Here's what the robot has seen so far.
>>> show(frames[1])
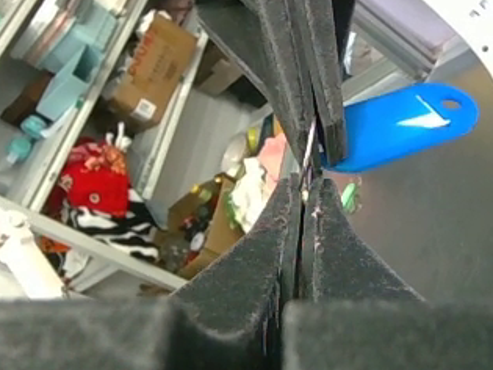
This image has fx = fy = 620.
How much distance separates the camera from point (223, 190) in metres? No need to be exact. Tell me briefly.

Point (223, 190) sits 2.2 meters from the camera.

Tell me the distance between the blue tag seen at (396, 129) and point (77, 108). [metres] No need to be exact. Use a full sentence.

Measured point to point, the blue tag seen at (396, 129) and point (77, 108) are 2.1 meters apart.

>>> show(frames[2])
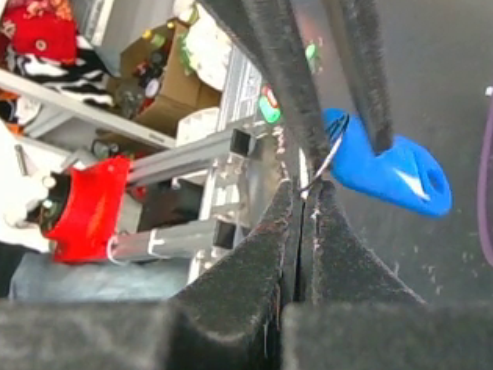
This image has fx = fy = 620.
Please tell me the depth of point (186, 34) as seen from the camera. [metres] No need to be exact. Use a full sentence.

In this image, the depth of point (186, 34) is roughly 2.1 meters.

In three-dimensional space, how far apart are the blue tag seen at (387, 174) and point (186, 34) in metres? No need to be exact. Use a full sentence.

Going straight from the blue tag seen at (387, 174) to point (186, 34) covers 2.0 meters.

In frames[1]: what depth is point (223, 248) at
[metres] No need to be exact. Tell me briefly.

Point (223, 248) lies at roughly 2.1 meters from the camera.

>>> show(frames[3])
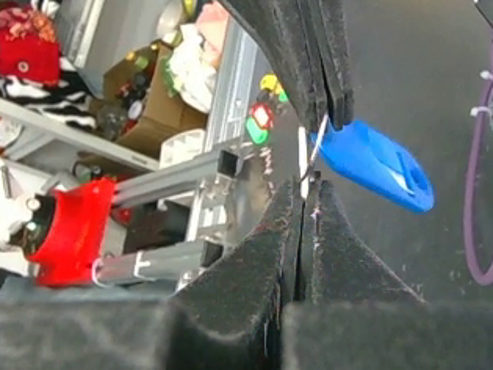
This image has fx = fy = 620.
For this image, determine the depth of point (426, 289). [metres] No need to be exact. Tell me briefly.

Measured from the camera, point (426, 289) is 0.5 meters away.

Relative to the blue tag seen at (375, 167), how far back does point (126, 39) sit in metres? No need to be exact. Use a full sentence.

Along the depth axis, point (126, 39) lies beyond the blue tag seen at (375, 167) by 2.4 meters.

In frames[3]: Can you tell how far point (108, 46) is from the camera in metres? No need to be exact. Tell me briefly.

Measured from the camera, point (108, 46) is 2.5 meters away.

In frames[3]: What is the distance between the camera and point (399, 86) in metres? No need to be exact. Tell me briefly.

Point (399, 86) sits 0.6 meters from the camera.

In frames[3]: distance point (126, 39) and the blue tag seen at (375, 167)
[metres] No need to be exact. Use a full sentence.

The distance from point (126, 39) to the blue tag seen at (375, 167) is 2.6 meters.

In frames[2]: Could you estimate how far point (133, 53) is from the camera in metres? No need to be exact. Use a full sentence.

Relative to the camera, point (133, 53) sits at a depth of 2.3 meters.

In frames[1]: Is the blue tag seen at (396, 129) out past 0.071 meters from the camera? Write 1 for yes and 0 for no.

1

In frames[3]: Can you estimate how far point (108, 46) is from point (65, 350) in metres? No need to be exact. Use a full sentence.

The actual distance between point (65, 350) and point (108, 46) is close to 2.6 meters.

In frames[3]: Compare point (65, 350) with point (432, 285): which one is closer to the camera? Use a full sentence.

Looking at point (65, 350) and point (432, 285), the camera sits closer to point (65, 350).

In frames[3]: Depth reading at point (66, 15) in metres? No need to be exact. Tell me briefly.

The camera sees point (66, 15) at a depth of 2.1 meters.

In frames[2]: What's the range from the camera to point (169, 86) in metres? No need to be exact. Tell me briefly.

Measured from the camera, point (169, 86) is 2.1 meters away.

